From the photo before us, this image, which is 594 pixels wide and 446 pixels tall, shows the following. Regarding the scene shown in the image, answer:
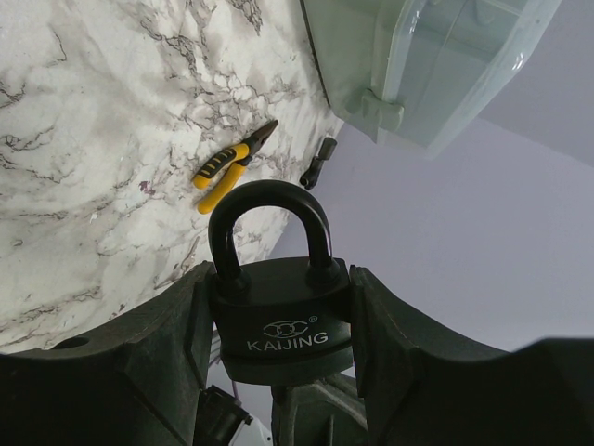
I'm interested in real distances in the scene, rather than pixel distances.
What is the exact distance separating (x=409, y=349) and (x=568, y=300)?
937mm

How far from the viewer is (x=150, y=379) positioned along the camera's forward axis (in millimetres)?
78

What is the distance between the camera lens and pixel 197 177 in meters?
0.345

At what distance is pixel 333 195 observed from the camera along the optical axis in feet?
2.911

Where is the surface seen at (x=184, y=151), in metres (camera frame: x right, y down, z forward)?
(-0.100, -0.065, 0.312)

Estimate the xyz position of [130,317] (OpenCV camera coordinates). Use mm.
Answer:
(-42, 22, 89)

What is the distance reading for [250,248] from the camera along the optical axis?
2.191 feet

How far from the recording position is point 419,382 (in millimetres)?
60

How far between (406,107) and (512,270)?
0.548m

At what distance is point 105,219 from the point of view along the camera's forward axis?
0.861ft

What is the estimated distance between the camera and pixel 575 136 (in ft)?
2.511

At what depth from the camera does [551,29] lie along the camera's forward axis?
0.564 m

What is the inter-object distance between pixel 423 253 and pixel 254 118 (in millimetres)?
581

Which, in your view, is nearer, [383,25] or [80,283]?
[80,283]

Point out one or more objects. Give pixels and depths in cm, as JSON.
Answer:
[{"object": "black padlock", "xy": [278, 325], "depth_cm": 13.0}]

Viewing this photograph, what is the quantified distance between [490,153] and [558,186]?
0.166 meters

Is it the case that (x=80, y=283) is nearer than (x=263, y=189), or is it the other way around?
(x=263, y=189)

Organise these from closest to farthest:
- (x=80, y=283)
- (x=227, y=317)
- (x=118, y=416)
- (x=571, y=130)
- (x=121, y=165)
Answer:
(x=118, y=416)
(x=227, y=317)
(x=121, y=165)
(x=80, y=283)
(x=571, y=130)
